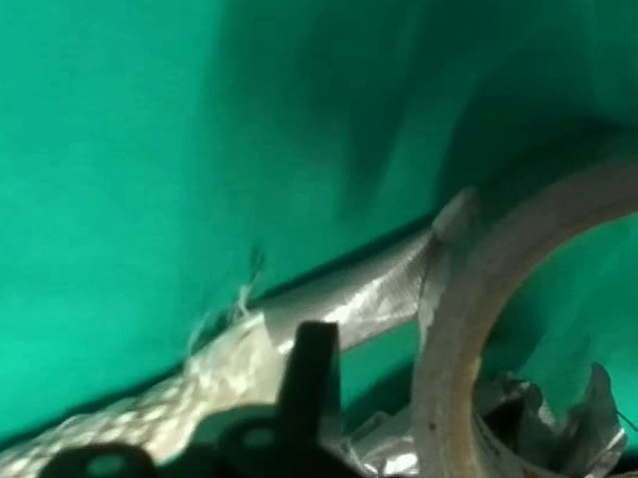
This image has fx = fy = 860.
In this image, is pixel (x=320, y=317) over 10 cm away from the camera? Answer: yep
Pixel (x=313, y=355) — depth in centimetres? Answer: ~14.1 cm
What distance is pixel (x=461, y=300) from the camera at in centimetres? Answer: ~15.3 cm
